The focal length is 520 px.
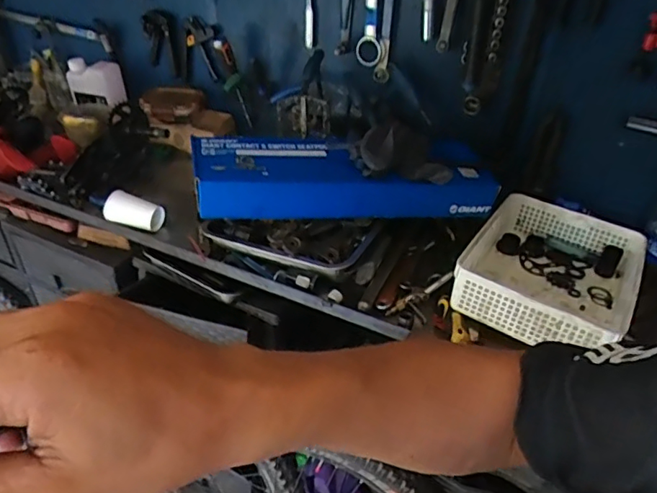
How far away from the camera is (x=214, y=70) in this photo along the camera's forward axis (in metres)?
1.218

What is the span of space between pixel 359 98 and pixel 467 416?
2.837 ft

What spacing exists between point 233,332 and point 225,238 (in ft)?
0.656

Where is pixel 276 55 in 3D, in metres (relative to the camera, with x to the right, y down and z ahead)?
(-0.116, -0.425, 1.161)

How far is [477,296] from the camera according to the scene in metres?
0.787

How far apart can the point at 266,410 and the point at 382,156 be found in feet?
2.194

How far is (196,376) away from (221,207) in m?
0.611

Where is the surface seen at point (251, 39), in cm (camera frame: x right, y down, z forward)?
(-17.2, -46.1, 116.4)

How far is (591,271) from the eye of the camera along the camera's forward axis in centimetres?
95.1

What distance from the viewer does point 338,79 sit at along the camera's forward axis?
1072mm

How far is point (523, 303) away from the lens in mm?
744

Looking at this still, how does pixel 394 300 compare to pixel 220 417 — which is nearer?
pixel 220 417

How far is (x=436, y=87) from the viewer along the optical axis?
98.1 centimetres

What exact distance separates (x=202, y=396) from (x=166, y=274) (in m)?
0.893

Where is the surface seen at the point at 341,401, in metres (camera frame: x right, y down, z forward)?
(0.006, 0.076, 0.255)

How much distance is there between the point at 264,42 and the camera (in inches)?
45.35

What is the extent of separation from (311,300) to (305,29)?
0.561 metres

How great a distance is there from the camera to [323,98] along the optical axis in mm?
1021

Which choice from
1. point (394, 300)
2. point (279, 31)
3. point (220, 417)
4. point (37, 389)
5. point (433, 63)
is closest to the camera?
point (37, 389)

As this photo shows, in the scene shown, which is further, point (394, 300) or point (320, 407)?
point (394, 300)

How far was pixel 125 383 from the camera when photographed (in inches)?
7.54

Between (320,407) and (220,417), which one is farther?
(320,407)

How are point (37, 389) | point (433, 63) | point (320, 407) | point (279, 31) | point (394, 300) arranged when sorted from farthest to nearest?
point (279, 31), point (433, 63), point (394, 300), point (320, 407), point (37, 389)
